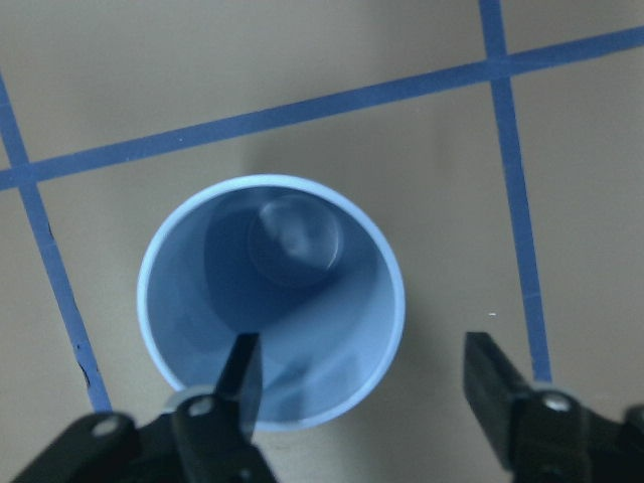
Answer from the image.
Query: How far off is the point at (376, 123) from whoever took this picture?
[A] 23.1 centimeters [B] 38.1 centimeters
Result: A
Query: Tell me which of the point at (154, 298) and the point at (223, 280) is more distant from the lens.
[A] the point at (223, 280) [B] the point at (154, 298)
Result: A
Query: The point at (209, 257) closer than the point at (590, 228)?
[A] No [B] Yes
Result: B
